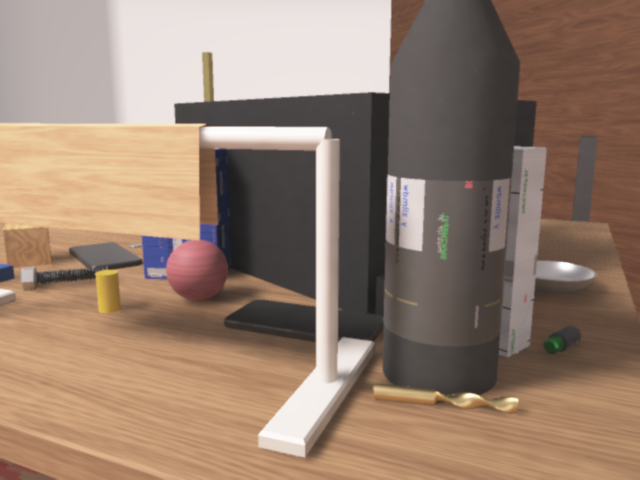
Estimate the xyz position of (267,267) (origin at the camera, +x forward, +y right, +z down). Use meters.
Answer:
(0.672, -0.064, 0.034)

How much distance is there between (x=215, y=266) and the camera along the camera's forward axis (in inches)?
22.86

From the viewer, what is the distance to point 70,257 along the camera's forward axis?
798mm

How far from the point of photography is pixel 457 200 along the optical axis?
1.181 feet

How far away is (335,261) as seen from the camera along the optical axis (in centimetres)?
37.0

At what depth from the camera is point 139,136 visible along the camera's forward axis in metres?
0.397

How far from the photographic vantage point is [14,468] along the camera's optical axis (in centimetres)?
163.7

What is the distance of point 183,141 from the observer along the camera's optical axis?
38.5 cm

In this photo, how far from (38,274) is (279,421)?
17.30 inches

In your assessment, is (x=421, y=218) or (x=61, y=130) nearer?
(x=421, y=218)

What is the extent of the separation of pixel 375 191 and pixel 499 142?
181 mm

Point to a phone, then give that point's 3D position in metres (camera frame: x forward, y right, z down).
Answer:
(300,321), at (0.518, -0.018, 0.077)

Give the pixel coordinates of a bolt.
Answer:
(36, 278)

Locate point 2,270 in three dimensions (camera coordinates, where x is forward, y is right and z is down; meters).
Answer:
(0.673, -0.390, 0.038)

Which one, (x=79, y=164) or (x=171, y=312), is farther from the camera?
(x=171, y=312)

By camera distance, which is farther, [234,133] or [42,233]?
[42,233]

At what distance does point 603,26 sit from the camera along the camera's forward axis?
121.39 inches

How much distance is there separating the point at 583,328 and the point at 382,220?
0.714 feet

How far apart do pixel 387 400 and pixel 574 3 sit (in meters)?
3.573
